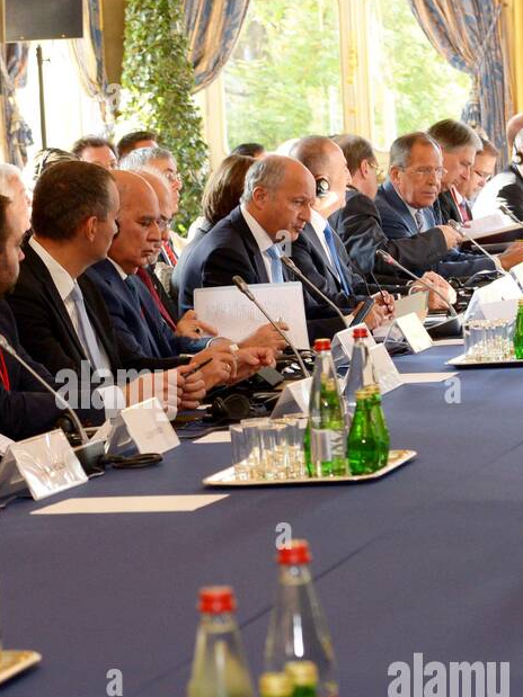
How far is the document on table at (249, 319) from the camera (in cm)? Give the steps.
Endpoints: (194, 309), (305, 310)
Real span ≈ 32.8 cm
Span in pixels = √((305 − 194)² + (310 − 309)²) = 111 px
Focal length ≈ 1770 px
Distance = focal length × real span / span in pixels = 1770 × 32.8 / 111 = 523.0 cm
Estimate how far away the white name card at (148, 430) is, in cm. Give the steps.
Endpoints: (109, 441), (180, 441)
Real span ≈ 16.0 cm
Span in pixels = 180 − 109 = 71 px
Distance = focal length × real span / span in pixels = 1770 × 16.0 / 71 = 398.9 cm
